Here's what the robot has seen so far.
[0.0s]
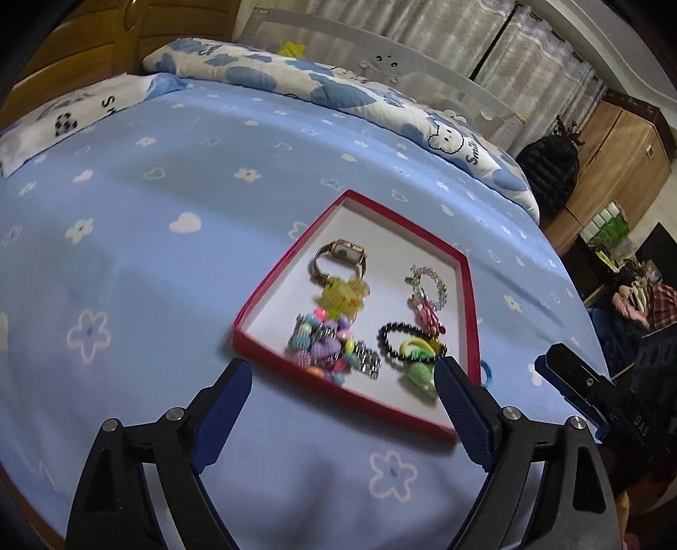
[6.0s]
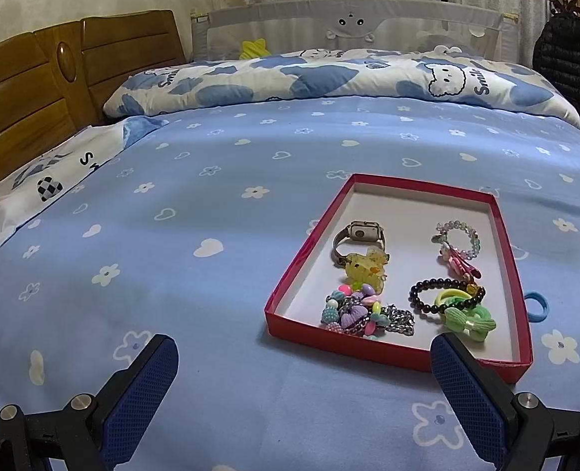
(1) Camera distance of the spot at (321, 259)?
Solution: 32.8 cm
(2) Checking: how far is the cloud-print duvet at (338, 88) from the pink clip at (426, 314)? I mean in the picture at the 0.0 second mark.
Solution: 95.8 cm
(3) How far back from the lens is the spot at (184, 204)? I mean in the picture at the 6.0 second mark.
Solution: 47.9 cm
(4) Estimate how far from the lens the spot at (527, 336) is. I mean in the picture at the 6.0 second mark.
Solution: 18.1 cm
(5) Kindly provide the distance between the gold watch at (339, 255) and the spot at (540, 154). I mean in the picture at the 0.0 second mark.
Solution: 241.1 cm
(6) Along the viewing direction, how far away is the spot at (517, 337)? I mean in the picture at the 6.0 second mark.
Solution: 19.9 cm
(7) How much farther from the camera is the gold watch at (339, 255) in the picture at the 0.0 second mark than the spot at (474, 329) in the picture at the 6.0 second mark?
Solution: 8.4 cm
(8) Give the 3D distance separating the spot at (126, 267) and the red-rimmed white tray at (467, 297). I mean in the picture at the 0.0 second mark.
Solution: 39.1 cm
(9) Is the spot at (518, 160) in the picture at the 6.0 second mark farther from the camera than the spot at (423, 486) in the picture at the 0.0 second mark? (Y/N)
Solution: Y
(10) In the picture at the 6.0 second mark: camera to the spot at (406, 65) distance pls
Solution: 98.0 cm
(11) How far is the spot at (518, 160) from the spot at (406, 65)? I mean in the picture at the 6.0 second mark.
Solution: 66.8 cm
